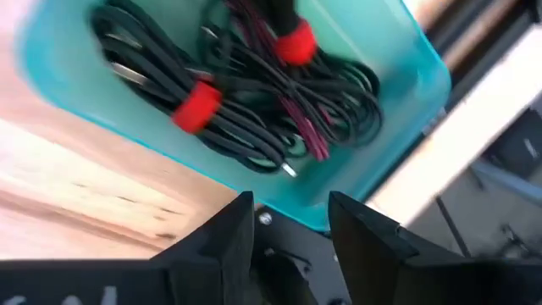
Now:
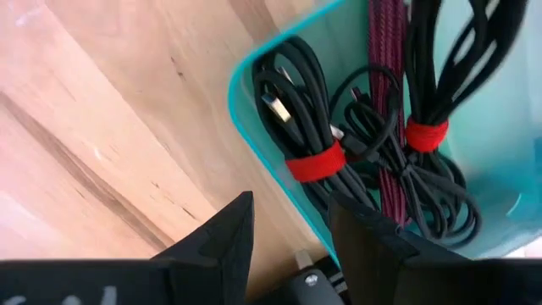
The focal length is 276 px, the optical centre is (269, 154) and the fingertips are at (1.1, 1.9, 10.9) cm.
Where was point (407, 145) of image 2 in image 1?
[284, 61]
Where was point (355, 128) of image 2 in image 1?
[224, 66]
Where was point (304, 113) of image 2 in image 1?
[154, 69]
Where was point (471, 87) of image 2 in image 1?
out of view
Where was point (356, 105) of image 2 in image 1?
[218, 41]
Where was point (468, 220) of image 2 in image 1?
[372, 114]
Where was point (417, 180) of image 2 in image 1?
[309, 93]
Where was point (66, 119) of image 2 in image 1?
out of view
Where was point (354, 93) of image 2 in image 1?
[211, 33]
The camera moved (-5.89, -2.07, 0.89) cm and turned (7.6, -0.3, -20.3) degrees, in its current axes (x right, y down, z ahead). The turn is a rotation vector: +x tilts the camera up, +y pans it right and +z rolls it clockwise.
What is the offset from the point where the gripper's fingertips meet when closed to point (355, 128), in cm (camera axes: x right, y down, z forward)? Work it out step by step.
Match in image 1: (224, 66)
Lens distortion: small
With the camera's turn undone = (224, 66) rotated by (-7.6, 0.3, 20.3) degrees = (253, 95)
Disparity in x = 253 − 355 = -102 px
Pixels from centre = 253 − 269 = -16 px
Depth = (focal length × move right − pixels from centre × move ahead) / disparity = (276 × (-5.89) − (-16) × 0.89) / (-102) = (-1625.64 − (-14.24)) / (-102) = -1611.4 / (-102) = 15.8 cm
Right of the camera = (x − centre x) × depth / focal length = (355 − 269) × 15.8 / 276 = 4.9 cm
Down from the camera = (y − centre y) × depth / focal length = (128 − 154) × 15.8 / 276 = -1.5 cm
Offset = (right, down, depth) − fingertips = (4.9, -1.5, 15.8) − (1.1, 1.9, 10.9) = (3.8, -3.4, 4.9) cm
Would the fingertips close on that exact spot? no
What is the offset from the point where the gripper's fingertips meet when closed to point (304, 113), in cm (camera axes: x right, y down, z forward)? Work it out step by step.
Match in image 1: (154, 69)
Lens distortion: small
With the camera's turn undone = (154, 69) rotated by (-7.6, 0.3, 20.3) degrees = (189, 75)
Disparity in x = 189 − 304 = -115 px
Pixels from centre = 189 − 269 = -80 px
Depth = (focal length × move right − pixels from centre × move ahead) / disparity = (276 × (-5.89) − (-80) × 0.89) / (-115) = (-1625.64 − (-71.2)) / (-115) = -1554.44 / (-115) = 13.5 cm
Right of the camera = (x − centre x) × depth / focal length = (304 − 269) × 13.5 / 276 = 1.7 cm
Down from the camera = (y − centre y) × depth / focal length = (113 − 154) × 13.5 / 276 = -2.0 cm
Offset = (right, down, depth) − fingertips = (1.7, -2.0, 13.5) − (1.1, 1.9, 10.9) = (0.6, -3.9, 2.6) cm
Would the fingertips close on that exact spot? no
